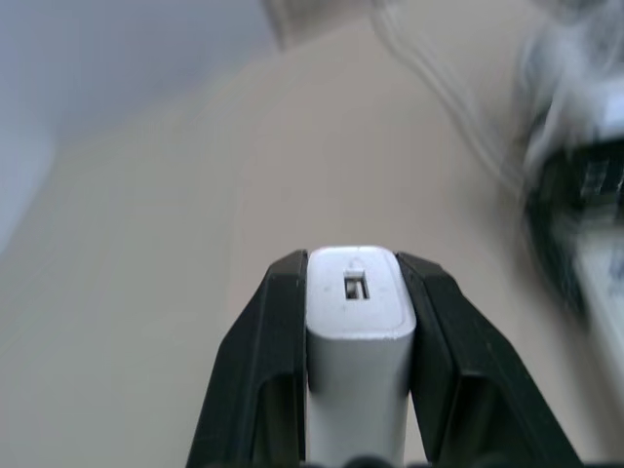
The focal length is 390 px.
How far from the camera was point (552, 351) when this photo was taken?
0.741ft

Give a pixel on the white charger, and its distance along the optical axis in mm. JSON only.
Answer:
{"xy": [358, 331], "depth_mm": 71}

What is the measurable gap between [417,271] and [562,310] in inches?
8.21

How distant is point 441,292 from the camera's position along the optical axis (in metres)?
0.07

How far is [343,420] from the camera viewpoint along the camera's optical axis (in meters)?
0.08

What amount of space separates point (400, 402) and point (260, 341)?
34mm

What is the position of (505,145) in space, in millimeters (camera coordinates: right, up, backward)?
(172, 81, -341)

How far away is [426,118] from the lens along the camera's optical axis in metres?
0.40

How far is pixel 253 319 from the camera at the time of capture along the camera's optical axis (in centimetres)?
7.0

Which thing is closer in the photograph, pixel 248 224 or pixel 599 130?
pixel 599 130

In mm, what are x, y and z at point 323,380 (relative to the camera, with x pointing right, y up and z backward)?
(2, -29, -76)

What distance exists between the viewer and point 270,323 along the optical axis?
0.07 meters

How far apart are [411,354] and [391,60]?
508 mm

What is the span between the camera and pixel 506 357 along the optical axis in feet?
0.20

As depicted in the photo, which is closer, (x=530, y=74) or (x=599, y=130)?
(x=599, y=130)

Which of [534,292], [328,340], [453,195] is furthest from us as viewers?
[453,195]

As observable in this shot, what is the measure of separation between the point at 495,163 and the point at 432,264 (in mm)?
288

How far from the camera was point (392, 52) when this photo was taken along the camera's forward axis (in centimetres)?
51.9
